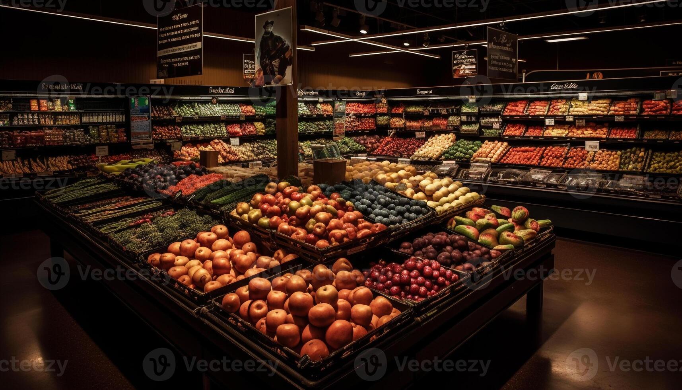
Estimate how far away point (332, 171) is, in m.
4.133
